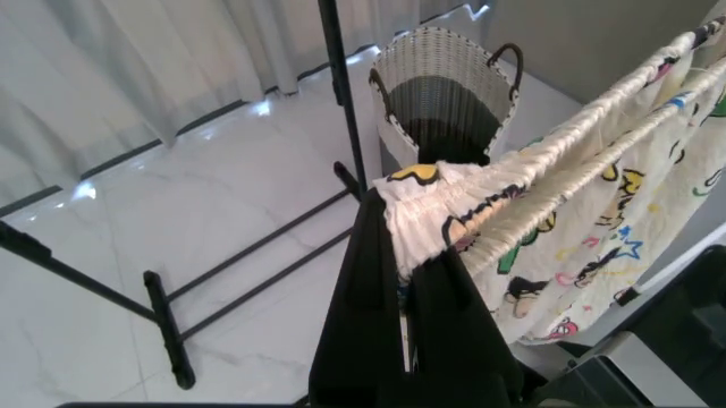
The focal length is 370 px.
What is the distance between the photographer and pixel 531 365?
27.75 inches

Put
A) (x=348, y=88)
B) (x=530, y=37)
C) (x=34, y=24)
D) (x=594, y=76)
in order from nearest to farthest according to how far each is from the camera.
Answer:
(x=348, y=88) → (x=34, y=24) → (x=594, y=76) → (x=530, y=37)

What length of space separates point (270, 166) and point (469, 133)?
73.7 centimetres

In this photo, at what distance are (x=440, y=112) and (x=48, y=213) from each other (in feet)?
4.955

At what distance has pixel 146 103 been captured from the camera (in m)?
1.384

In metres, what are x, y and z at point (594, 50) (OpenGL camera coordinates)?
(0.841, 0.564, -1.309)

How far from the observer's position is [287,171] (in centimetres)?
138.3

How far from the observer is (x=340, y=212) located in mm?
1250

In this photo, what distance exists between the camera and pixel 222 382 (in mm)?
977

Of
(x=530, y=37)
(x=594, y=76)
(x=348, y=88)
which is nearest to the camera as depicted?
(x=348, y=88)

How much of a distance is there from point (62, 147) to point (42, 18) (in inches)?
18.27

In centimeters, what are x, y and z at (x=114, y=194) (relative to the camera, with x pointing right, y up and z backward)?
(-95.8, 4.8, -141.0)

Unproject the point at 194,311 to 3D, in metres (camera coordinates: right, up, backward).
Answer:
(-0.504, -0.316, -1.104)

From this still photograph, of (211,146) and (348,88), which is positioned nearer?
(348,88)

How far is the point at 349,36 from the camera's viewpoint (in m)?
1.669

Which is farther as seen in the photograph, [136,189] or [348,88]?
[136,189]

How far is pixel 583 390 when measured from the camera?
1.451 ft

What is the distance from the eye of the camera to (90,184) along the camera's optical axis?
1444 millimetres

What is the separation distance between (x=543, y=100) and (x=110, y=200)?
68.80 inches

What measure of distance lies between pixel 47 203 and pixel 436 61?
1537 millimetres

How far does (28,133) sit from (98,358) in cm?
83.0

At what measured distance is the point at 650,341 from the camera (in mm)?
457

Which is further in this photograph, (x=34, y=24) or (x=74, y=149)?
(x=74, y=149)
